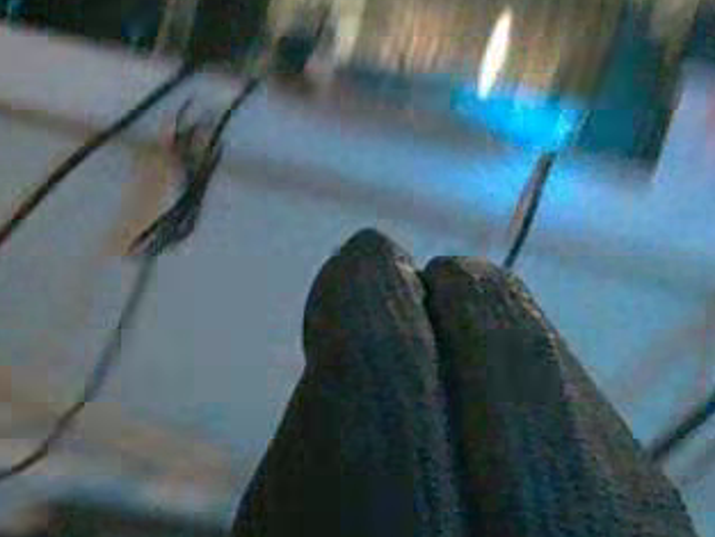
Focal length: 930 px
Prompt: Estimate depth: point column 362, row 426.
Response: Point column 362, row 426 sits about 0.068 m away.

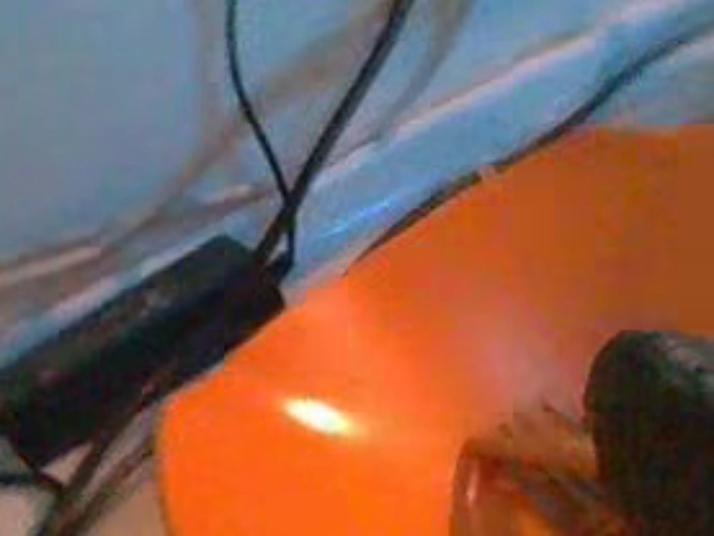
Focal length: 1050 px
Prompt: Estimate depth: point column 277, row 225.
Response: Point column 277, row 225 sits about 0.457 m away.

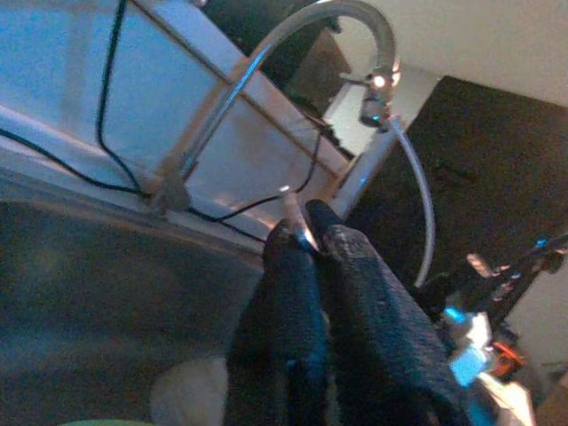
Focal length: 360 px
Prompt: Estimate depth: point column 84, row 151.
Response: Point column 84, row 151 sits about 0.394 m away.

